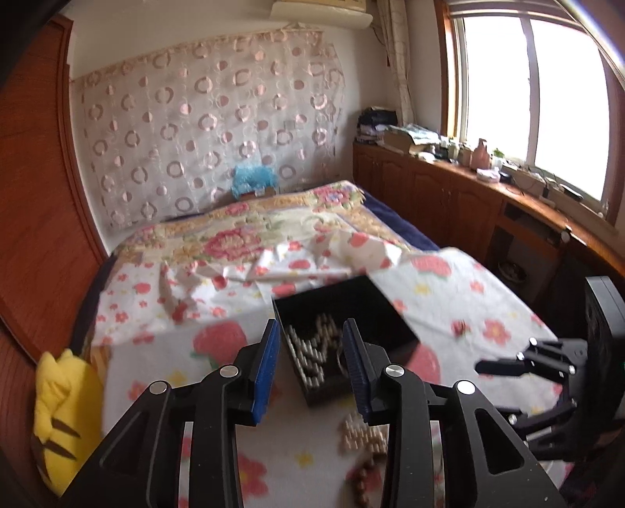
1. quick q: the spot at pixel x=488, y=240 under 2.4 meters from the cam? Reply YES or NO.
YES.
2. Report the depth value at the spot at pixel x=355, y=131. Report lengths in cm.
It's 200.3 centimeters away.
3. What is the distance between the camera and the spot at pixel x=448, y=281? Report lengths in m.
Close to 0.372 meters.
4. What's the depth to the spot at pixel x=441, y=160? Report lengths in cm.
147.4 centimeters or so.
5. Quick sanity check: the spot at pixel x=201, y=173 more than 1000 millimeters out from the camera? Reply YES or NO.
YES.
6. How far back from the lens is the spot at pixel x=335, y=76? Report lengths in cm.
I'd say 162.0 centimeters.
